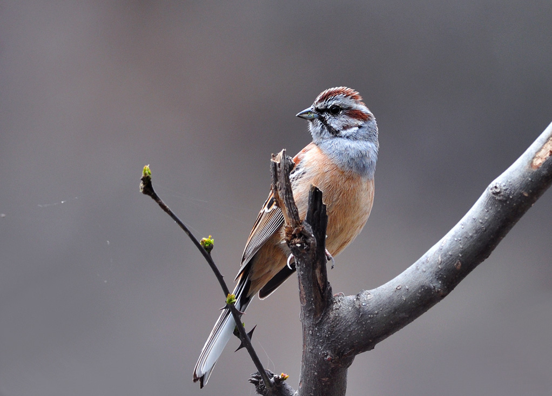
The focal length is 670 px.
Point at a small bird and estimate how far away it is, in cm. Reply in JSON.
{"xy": [342, 199], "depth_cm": 32.8}
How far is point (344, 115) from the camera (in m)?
0.360
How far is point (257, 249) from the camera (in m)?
0.339
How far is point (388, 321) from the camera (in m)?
0.261
